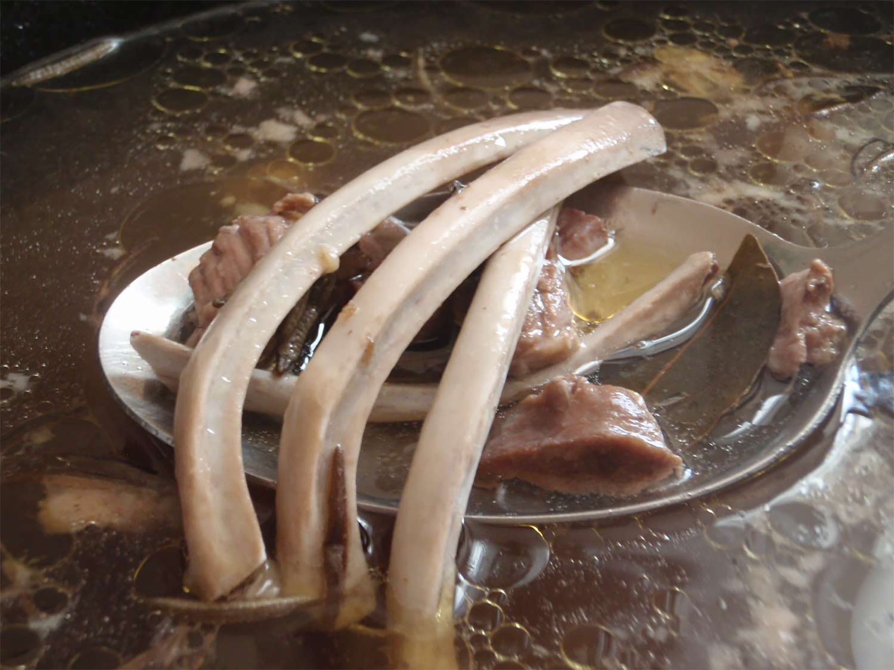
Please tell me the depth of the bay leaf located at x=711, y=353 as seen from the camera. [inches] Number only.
7.0

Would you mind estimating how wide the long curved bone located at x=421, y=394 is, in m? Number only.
0.009

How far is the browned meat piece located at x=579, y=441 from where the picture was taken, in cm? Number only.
15.8

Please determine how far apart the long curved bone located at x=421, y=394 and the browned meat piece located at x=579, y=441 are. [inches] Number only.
0.9

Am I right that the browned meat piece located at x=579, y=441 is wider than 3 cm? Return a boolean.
false

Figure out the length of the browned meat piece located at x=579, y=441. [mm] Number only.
24

